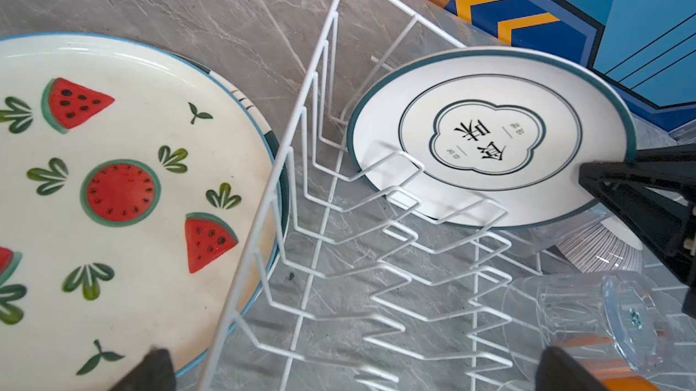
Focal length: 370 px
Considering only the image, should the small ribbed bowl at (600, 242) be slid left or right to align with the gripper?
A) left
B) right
A) left
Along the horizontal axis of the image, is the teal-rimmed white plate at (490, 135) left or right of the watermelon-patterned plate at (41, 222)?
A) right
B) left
A) right
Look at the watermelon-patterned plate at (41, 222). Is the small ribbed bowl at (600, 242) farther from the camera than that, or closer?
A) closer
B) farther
B) farther
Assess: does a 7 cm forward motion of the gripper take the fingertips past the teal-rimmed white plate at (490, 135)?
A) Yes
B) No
B) No
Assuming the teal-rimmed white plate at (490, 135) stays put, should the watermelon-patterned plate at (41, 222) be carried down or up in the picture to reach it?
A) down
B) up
B) up
